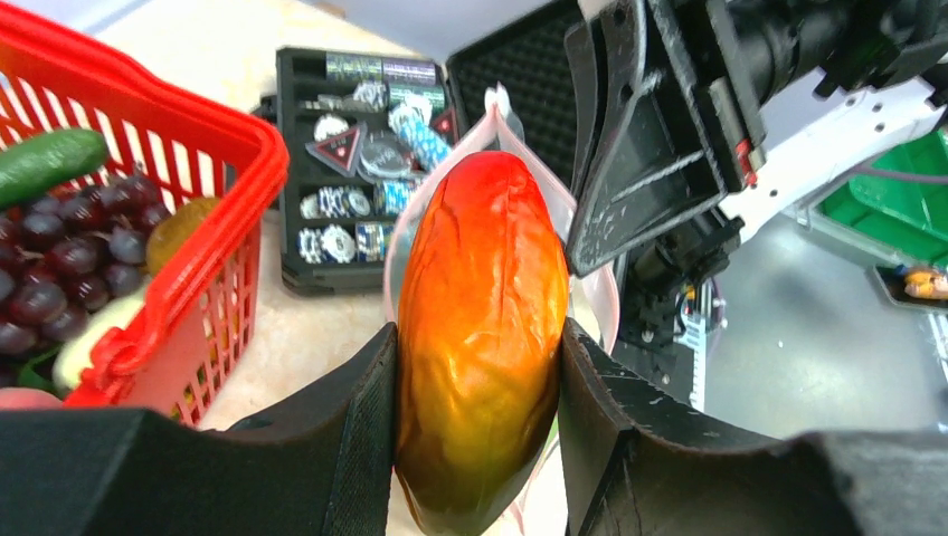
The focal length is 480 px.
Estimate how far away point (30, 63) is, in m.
0.271
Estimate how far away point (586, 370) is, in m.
0.103
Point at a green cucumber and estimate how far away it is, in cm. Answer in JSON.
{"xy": [60, 155], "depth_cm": 27.6}
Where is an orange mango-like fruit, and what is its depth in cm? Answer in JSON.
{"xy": [485, 289], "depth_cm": 12.1}
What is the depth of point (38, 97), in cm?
28.8
